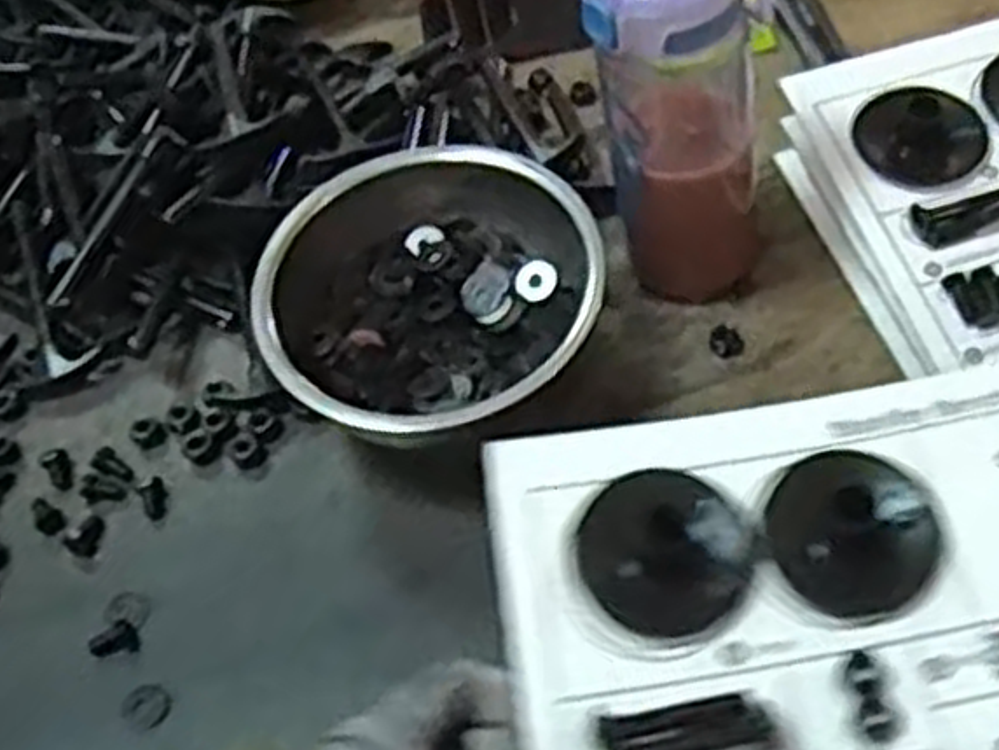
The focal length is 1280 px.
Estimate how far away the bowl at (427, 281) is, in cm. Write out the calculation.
Opposite edges: (249, 299), (606, 299)
Real size ≈ 18.6 cm
Size in pixels = 606 - 249 = 357 px
Distance = focal length · real size / size in pixels = 1280 · 18.6 / 357 = 66.7 cm
